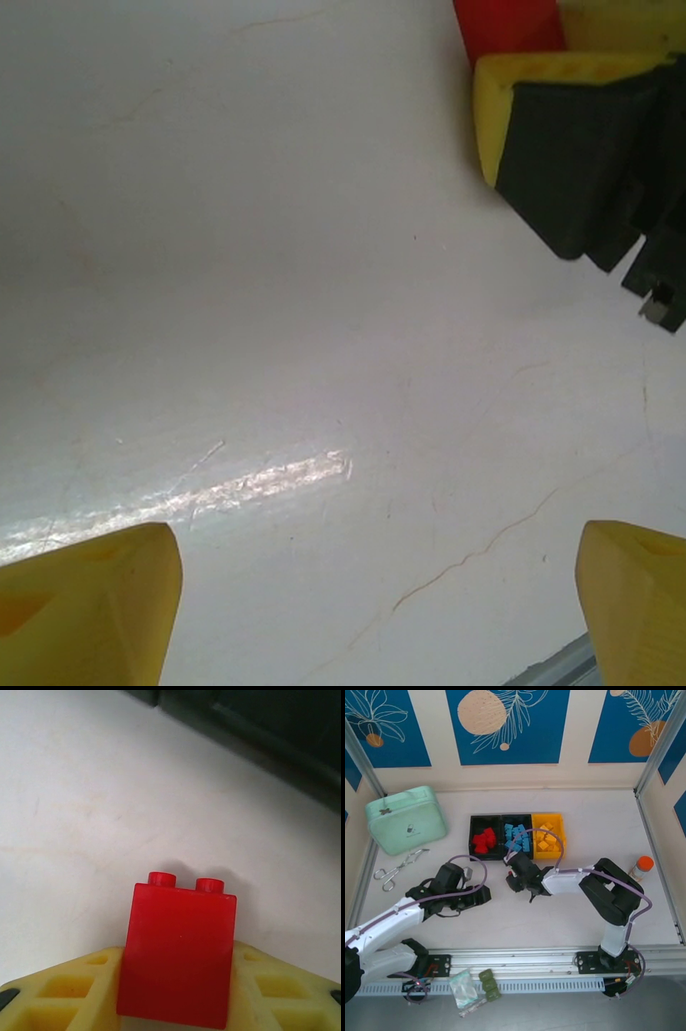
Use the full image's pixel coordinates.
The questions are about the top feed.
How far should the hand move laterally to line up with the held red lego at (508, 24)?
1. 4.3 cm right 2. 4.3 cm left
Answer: 1. 4.3 cm right
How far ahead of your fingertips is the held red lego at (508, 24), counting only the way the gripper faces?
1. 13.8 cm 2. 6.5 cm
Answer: 1. 13.8 cm
